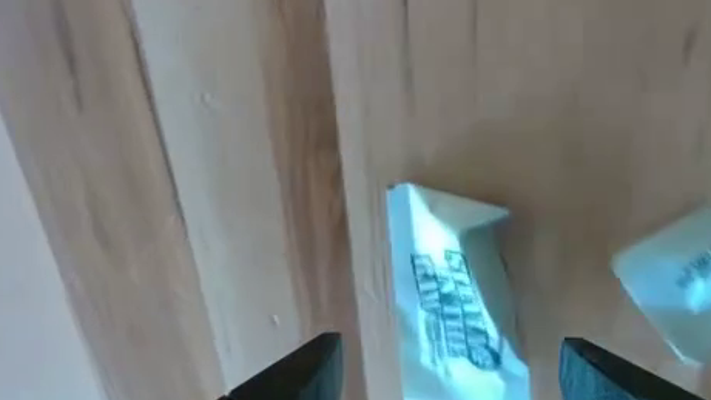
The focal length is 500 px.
approach-axis distance from fingertips to the packet @ (463, 369): 0.4 inches.
